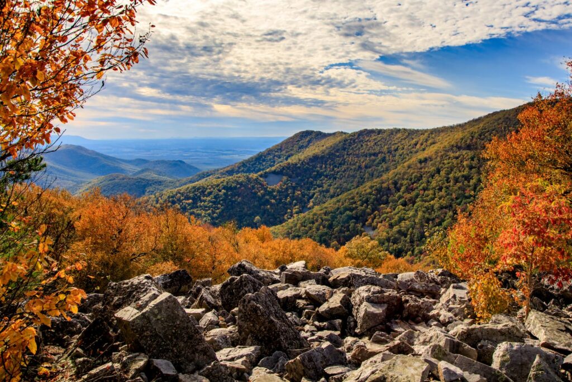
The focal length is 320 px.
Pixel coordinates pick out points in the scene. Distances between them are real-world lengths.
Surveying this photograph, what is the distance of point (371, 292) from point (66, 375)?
11637 millimetres

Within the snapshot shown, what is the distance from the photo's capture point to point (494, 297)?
39.9ft

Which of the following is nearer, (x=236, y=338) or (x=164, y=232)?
(x=236, y=338)

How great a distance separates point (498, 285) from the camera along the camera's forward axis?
1257 cm

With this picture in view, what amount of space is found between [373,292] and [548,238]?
6920 mm

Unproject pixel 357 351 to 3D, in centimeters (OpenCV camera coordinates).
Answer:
(230, 513, 1016)

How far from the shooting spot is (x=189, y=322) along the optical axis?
868 cm

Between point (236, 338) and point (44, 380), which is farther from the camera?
point (236, 338)

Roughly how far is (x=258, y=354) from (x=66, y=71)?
913 cm

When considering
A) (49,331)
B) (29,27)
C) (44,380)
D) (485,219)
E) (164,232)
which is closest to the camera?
(29,27)

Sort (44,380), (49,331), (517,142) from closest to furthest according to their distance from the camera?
(44,380) → (49,331) → (517,142)

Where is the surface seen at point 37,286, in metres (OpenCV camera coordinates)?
(-6.64, 2.55, 8.46)

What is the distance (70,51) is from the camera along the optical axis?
17.9 feet

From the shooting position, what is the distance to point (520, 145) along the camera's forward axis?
27688 millimetres

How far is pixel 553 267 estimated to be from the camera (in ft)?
36.4

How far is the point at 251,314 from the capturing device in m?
10.9

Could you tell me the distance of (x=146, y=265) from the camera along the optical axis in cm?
3023

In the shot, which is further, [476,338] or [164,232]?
[164,232]

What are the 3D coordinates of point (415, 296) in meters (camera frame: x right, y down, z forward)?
(7.13, 5.79, 17.48)

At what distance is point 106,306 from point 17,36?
810cm

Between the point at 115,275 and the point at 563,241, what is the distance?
94.5ft

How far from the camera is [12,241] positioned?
711 centimetres

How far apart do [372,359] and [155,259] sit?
2970 centimetres
